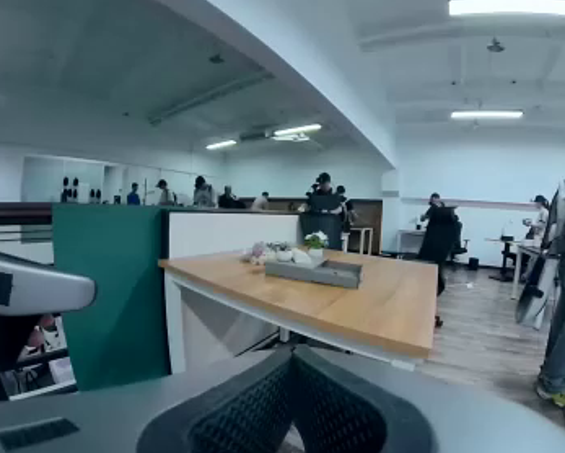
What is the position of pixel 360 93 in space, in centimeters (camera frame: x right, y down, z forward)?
(108.7, -187.9, 313.0)

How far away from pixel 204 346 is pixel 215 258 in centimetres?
49.1

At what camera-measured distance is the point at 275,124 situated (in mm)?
5853

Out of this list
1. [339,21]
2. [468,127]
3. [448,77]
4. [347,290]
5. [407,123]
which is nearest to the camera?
[347,290]

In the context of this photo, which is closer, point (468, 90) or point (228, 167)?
point (468, 90)

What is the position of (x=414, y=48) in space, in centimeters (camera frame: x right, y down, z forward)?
(186.1, -257.3, 280.3)

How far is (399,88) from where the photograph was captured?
392.2 centimetres

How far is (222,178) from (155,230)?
548.5 cm

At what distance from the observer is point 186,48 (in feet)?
10.136

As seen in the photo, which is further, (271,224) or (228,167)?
(228,167)

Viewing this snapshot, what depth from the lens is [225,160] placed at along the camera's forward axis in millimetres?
6331

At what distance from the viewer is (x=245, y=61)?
11.318ft

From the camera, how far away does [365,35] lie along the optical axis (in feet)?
9.122

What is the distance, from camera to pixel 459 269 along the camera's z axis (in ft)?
14.018

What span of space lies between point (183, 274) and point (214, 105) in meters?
5.240

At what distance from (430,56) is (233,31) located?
10.564ft

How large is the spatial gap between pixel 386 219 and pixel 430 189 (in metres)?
1.150

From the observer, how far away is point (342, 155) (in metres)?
5.696

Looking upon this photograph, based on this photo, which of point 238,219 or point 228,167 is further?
point 228,167

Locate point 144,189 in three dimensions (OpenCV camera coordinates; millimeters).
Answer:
(-3457, -912, 5716)

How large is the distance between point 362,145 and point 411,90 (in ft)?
5.383

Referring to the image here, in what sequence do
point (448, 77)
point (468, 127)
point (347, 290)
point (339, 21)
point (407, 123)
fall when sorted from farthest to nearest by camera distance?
point (407, 123) > point (468, 127) > point (448, 77) > point (339, 21) > point (347, 290)

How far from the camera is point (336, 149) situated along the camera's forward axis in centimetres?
574.6
